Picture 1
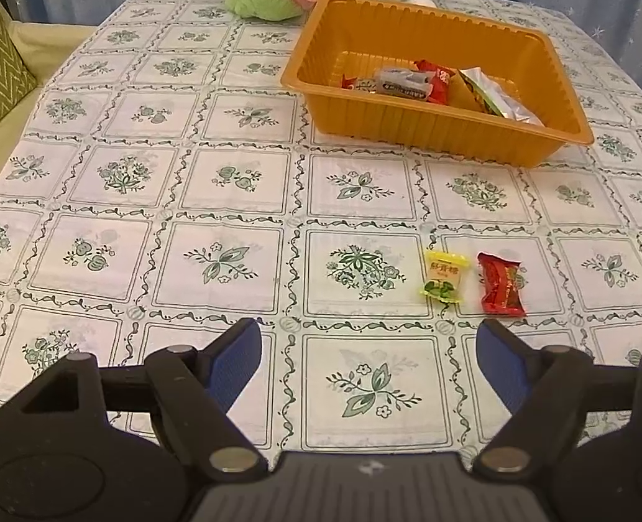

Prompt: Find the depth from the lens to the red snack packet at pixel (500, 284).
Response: I'd say 12 inches.

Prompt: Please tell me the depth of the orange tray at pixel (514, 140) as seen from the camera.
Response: It's 14 inches away.

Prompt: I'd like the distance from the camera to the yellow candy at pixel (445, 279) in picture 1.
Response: Looks like 12 inches.

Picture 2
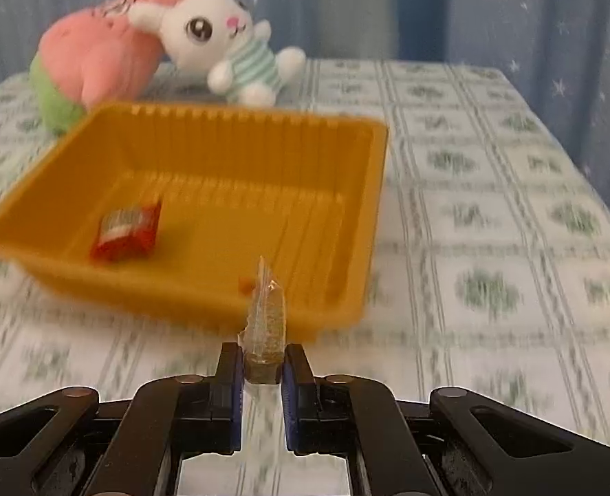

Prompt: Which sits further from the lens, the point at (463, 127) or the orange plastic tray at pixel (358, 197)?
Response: the point at (463, 127)

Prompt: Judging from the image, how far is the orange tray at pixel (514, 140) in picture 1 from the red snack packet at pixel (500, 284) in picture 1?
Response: Straight line: 6 inches.

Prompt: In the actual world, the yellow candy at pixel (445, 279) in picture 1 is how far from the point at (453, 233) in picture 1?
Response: Straight line: 2 inches.

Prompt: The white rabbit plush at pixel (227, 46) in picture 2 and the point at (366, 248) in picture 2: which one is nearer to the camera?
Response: The point at (366, 248) in picture 2 is in front.

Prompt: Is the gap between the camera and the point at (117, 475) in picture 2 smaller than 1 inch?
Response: nope

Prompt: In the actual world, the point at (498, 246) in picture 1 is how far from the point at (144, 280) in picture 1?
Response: approx 10 inches

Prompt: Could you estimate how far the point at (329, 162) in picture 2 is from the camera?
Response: It's about 17 inches away.

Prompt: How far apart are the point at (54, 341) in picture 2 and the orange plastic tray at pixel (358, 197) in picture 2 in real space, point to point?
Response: Around 9 inches.

